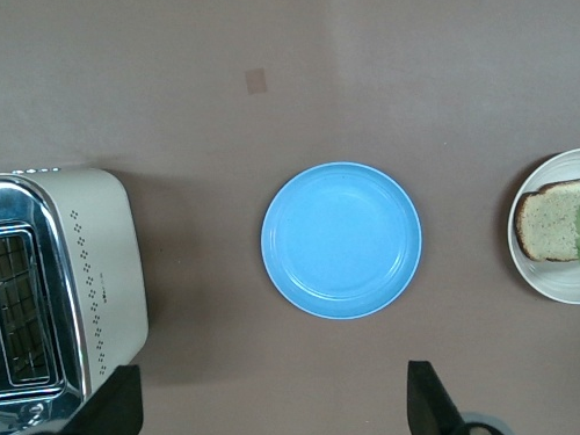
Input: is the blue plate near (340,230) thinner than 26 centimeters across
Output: yep
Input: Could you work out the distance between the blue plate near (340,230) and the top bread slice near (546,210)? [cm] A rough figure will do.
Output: 26 centimeters
